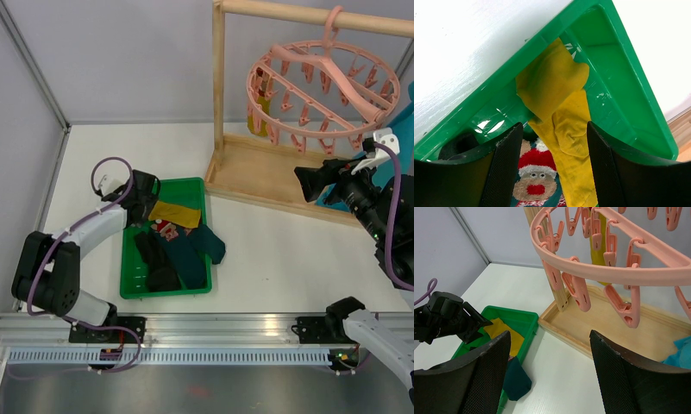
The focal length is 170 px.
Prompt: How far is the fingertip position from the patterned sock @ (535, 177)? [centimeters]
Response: Approx. 8 cm

